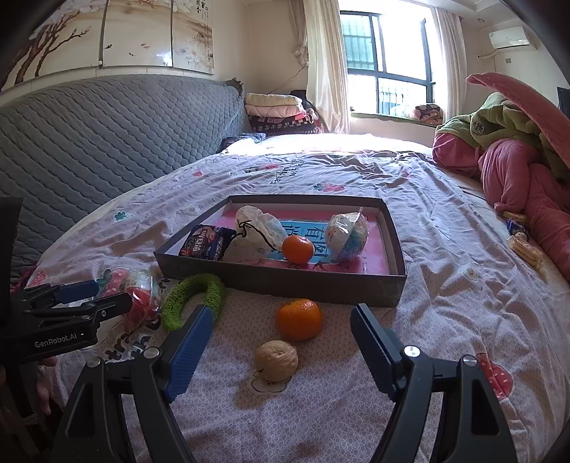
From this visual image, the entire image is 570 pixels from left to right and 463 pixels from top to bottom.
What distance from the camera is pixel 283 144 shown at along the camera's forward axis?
106.7 cm

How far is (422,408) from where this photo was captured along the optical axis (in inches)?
1.56

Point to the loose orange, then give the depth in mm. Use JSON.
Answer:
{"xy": [299, 319], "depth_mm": 165}

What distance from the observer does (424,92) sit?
96.85 inches

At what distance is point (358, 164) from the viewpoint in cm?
67.6

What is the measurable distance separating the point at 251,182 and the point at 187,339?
53.7 cm

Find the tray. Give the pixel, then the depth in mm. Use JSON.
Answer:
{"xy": [282, 281], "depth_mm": 211}

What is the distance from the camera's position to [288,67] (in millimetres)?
2231

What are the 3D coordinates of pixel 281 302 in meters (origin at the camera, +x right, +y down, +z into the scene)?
(-0.004, 0.069, 0.208)

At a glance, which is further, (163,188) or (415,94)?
(415,94)

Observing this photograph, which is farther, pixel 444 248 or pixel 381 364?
pixel 444 248

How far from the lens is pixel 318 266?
25.2cm

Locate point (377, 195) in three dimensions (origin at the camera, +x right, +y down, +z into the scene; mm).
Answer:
(209, -84, 466)

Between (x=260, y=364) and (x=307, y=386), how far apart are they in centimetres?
4.0

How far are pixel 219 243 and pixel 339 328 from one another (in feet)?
0.556

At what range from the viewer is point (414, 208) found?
0.389 metres

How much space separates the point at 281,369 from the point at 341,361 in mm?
49

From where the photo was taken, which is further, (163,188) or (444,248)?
(163,188)

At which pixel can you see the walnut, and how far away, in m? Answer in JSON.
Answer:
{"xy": [276, 360], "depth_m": 0.139}

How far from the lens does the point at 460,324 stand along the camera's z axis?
15.0 centimetres
